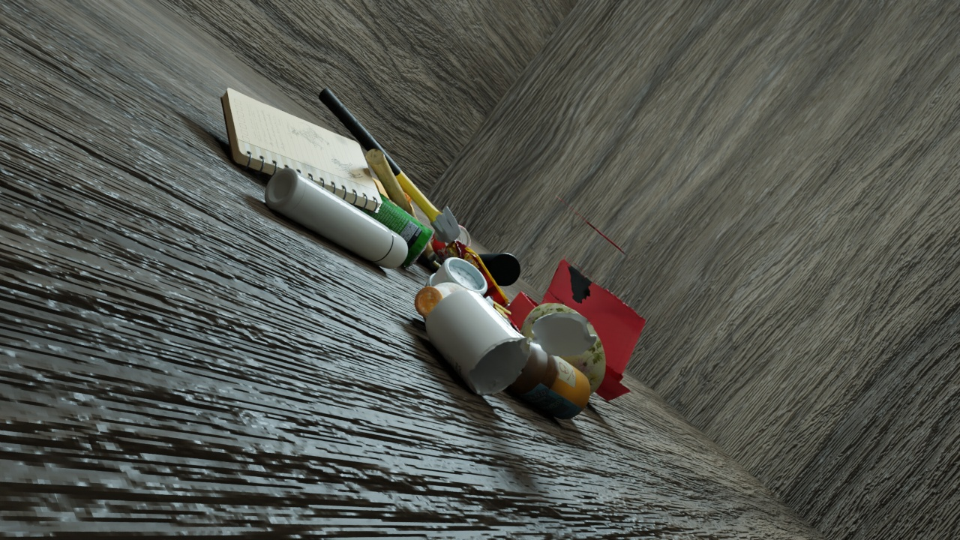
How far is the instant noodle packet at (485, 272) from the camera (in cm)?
122.0
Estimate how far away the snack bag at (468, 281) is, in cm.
131.8
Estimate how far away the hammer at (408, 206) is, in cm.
117.5
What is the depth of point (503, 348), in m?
0.685
